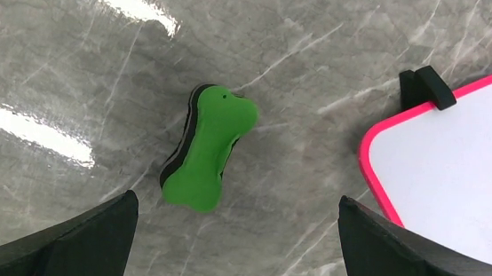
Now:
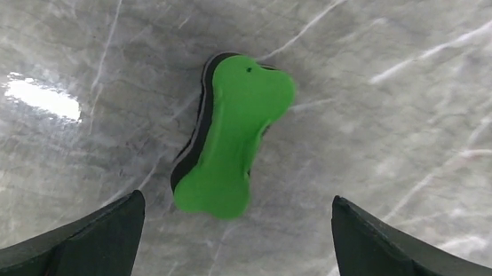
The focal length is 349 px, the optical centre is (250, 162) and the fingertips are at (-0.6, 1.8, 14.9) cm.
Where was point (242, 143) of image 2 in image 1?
[217, 151]
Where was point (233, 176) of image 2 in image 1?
[209, 176]
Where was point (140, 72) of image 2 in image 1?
[143, 94]
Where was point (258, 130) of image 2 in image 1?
[230, 142]
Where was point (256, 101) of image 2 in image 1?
[228, 119]
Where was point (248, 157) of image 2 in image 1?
[221, 162]
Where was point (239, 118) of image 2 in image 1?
[215, 131]
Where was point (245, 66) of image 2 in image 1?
[222, 93]
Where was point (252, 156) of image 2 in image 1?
[224, 162]
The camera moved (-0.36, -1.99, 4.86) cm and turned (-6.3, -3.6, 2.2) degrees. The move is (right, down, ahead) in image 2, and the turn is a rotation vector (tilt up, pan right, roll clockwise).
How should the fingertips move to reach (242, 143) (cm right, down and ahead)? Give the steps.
In image 1: (217, 151)
Lens distortion: small
With the camera's turn undone = (217, 151) rotated by (6.3, 3.6, -2.2) degrees = (238, 113)
Disparity in y = 113 − 143 = -30 px
Pixels from centre = 113 − 162 = -49 px
Depth = (focal length × move down − pixels from centre × move ahead) ÷ disparity = (349 × (-1.99) − (-49) × 4.86) ÷ (-30) = (-694.51 − (-238.14)) ÷ (-30) = -456.37 ÷ (-30) = 15.2 cm
Right of the camera = (x − centre x) × depth ÷ focal length = (242 − 250) × 15.2 ÷ 349 = -0.3 cm
Down from the camera = (y − centre y) × depth ÷ focal length = (143 − 162) × 15.2 ÷ 349 = -0.8 cm
Offset = (right, down, depth) − fingertips = (-0.3, -0.8, 15.2) − (-0.6, 1.8, 14.9) = (0.3, -2.6, 0.3) cm
If I closed now, would that point be between the fingertips? no
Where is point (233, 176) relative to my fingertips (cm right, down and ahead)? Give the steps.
In image 1: (209, 176)
Lens distortion: small
With the camera's turn undone = (209, 176) rotated by (6.3, 3.6, -2.2) degrees = (231, 139)
Disparity in y = 139 − 176 = -37 px
Pixels from centre = 139 − 162 = -23 px
Depth = (focal length × move down − pixels from centre × move ahead) ÷ disparity = (349 × (-1.99) − (-23) × 4.86) ÷ (-37) = (-694.51 − (-111.78)) ÷ (-37) = -582.73 ÷ (-37) = 15.7 cm
Right of the camera = (x − centre x) × depth ÷ focal length = (233 − 250) × 15.7 ÷ 349 = -0.8 cm
Down from the camera = (y − centre y) × depth ÷ focal length = (176 − 162) × 15.7 ÷ 349 = 0.6 cm
Offset = (right, down, depth) − fingertips = (-0.8, 0.6, 15.7) − (-0.6, 1.8, 14.9) = (-0.2, -1.2, 0.8) cm
If I closed now, would that point be between the fingertips? maybe
